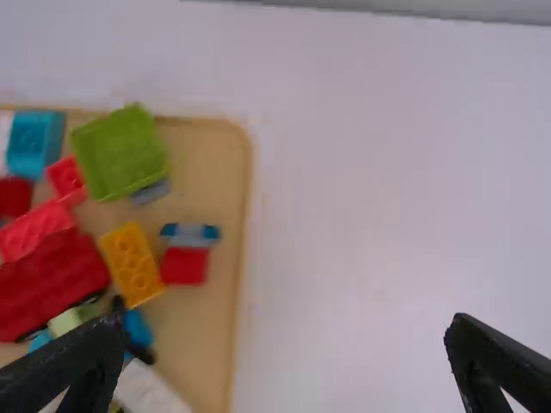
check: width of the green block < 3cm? No
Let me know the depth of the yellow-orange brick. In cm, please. 27.2cm
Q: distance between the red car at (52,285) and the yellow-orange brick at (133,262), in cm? 6.3cm
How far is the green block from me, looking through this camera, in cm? 28.6cm
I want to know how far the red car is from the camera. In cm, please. 26.2cm
